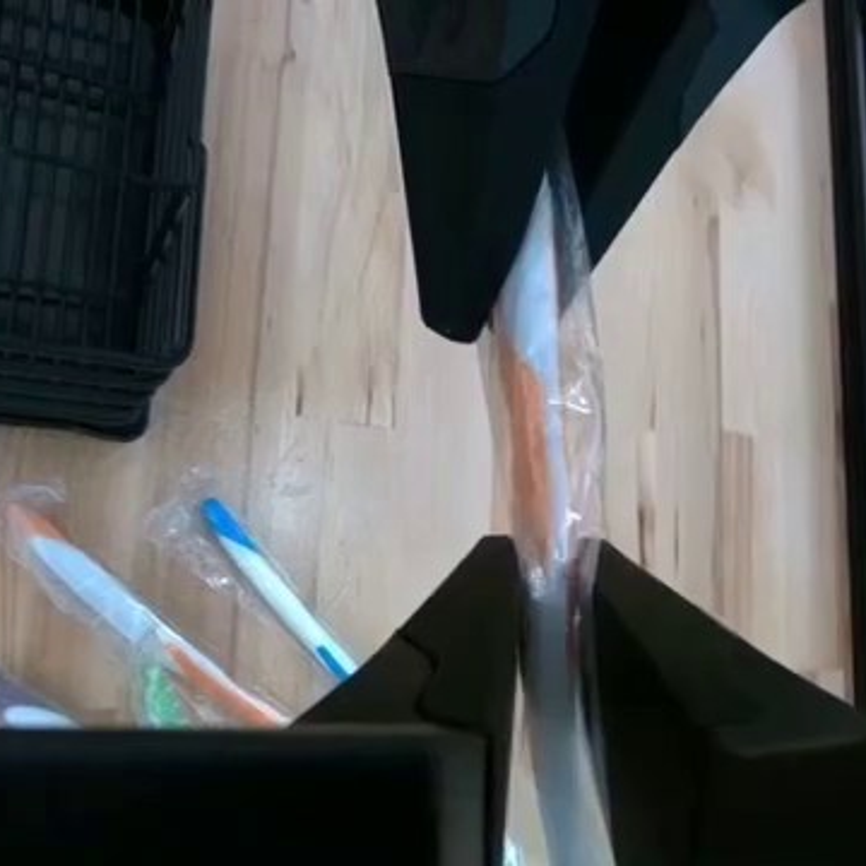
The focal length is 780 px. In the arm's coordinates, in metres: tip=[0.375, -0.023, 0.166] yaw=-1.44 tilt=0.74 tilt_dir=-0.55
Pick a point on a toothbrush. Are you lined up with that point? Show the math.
Toothbrush: pixel (70, 568)
Where the gripper would land if lowered straight down: (232, 579)
Error right in the image ~ -0.049 m
Error up in the image ~ 0.002 m
Image right, in the arm's axes = (cos(yaw), sin(yaw)) = (cos(-1.44), sin(-1.44)) = (0.130, -0.991)
Image up, in the arm's axes = (-sin(yaw), cos(yaw)) = (0.991, 0.130)
Move = error right * image right + error up * image up = -0.049 * (0.130, -0.991) + 0.002 * (0.991, 0.130) = (-0.004, 0.049) m
Target = tip + move = (0.375, -0.023) + (-0.004, 0.049) = (0.371, 0.026) m
Length of the move = sqrt((-0.004)**2 + 0.049**2) = 0.049 m
Lined up (within 0.02 m)? 0.049 >= 0.02, so no
